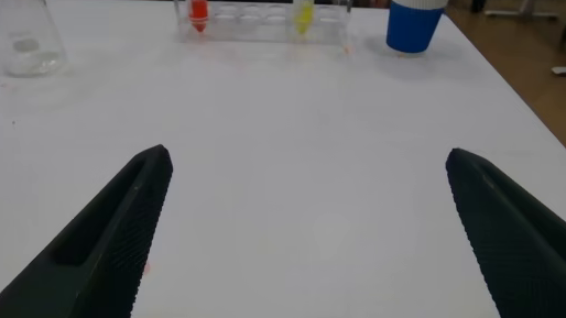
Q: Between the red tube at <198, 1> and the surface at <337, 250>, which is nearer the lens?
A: The surface at <337, 250>.
